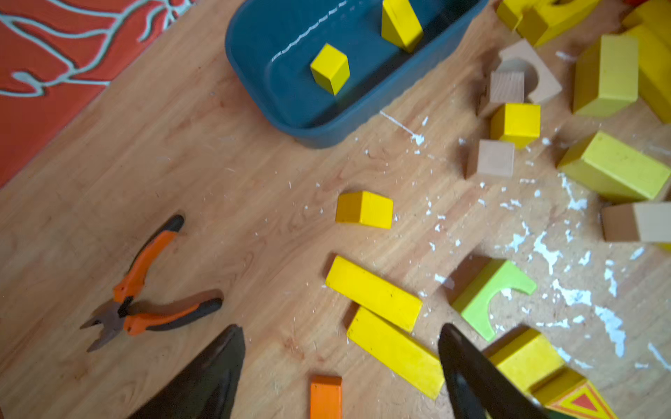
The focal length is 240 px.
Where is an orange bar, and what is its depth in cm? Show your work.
Location: (327, 386)
Opposite edges: (310, 397), (341, 397)
Span in pixels = 341 − 310 = 31 px
Actual span ≈ 2.9 cm
Distance from the camera = focal length × actual span / span in pixels = 240 × 2.9 / 31 = 22.5 cm
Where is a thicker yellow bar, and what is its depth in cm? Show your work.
Location: (392, 303)
Opposite edges: (330, 269), (417, 317)
Span in pixels = √((417 − 330)² + (317 − 269)²) = 99 px
Actual span ≈ 9.0 cm
Distance from the camera = focal length × actual span / span in pixels = 240 × 9.0 / 99 = 21.8 cm
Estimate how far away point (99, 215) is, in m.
0.30
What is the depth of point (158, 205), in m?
0.29
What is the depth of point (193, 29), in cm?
32.8
